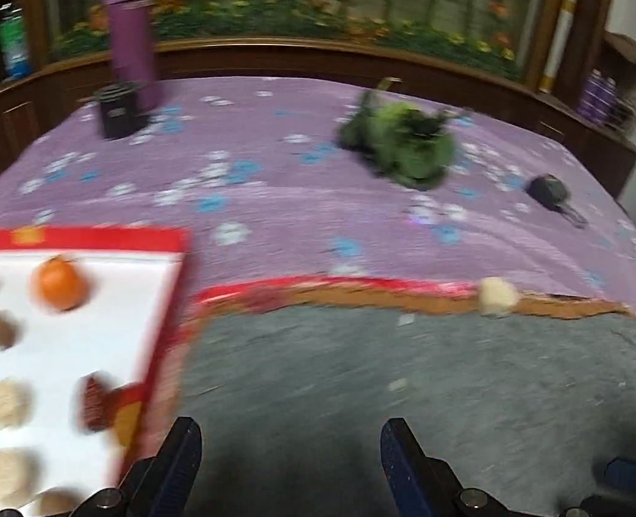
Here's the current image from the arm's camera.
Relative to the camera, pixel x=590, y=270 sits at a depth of 310 mm.
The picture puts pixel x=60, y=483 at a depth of 120 mm.
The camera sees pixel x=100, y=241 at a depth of 229 mm.
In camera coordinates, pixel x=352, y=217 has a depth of 303 mm.
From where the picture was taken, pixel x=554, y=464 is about 158 mm away.
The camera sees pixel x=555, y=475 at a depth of 153 mm.
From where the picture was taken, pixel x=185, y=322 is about 198 mm away.
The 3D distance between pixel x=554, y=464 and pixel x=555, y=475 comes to 7 mm.
